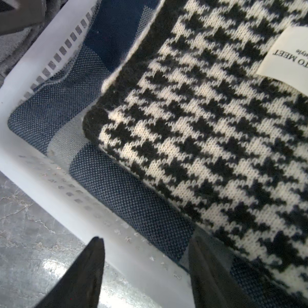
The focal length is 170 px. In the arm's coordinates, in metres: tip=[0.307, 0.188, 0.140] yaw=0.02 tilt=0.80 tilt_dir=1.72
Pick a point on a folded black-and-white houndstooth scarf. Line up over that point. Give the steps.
Folded black-and-white houndstooth scarf: pixel (244, 160)
Going straight down, the gripper lands at: (148, 243)
Offset right in the picture: about 0.070 m
Offset up in the picture: about 0.053 m
Picture right, in the arm's axes = (cos(yaw), sin(yaw)) = (cos(0.02), sin(0.02)) = (1.000, 0.020)
Picture up, in the arm's axes = (-sin(yaw), cos(yaw)) = (-0.020, 1.000)
Move = offset right * picture right + offset up * picture up = 0.070 * (1.000, 0.020) + 0.053 * (-0.020, 1.000) = (0.069, 0.054) m
Target = tip + move = (0.307, 0.188) + (0.069, 0.054) = (0.376, 0.242) m
Length of the move = sqrt(0.069^2 + 0.054^2) = 0.088 m
Already lined up (within 0.02 m)? 0.088 >= 0.02, so no
